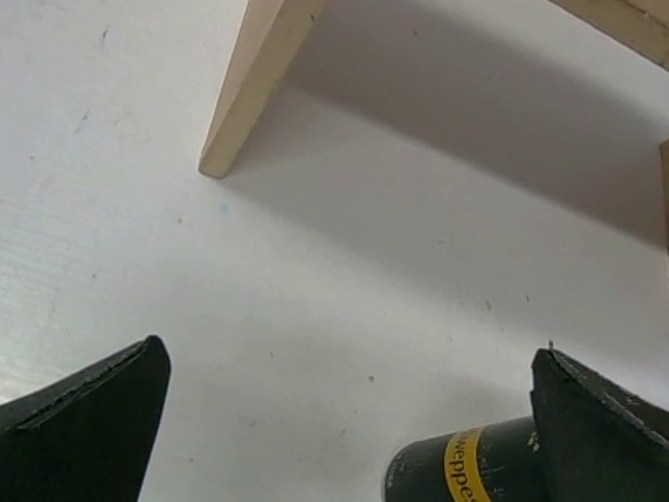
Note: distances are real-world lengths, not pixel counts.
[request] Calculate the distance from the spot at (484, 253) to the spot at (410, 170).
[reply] About 7.6 centimeters.
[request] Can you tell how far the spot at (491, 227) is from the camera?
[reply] About 45.2 centimeters.
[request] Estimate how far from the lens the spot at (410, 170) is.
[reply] About 43.9 centimeters.
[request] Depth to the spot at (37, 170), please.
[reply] About 33.6 centimeters.
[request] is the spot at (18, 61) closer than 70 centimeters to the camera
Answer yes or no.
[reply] Yes.
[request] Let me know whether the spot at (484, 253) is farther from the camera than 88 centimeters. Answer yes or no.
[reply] No.
